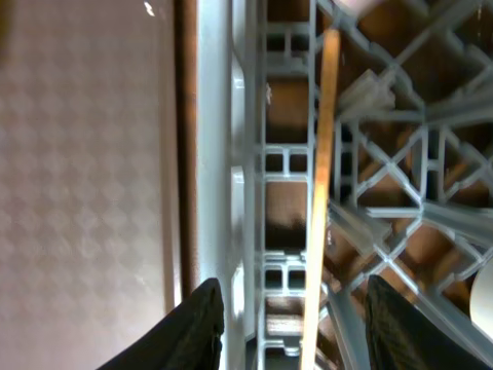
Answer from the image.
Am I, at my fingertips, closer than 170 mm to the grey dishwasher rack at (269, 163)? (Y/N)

Y.

